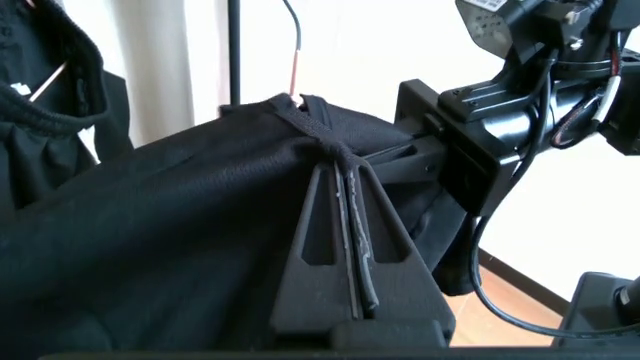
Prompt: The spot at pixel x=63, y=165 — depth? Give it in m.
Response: I'd say 0.387 m.

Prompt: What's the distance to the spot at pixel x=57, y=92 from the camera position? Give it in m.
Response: Somewhere near 0.405 m.

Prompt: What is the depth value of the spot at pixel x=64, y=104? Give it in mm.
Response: The depth is 412 mm.

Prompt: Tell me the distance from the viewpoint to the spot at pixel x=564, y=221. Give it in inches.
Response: 48.6 in or so.

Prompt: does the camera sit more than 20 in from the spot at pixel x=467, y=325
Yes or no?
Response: yes

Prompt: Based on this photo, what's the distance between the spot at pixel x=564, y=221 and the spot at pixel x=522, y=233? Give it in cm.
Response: They're about 16.9 cm apart.

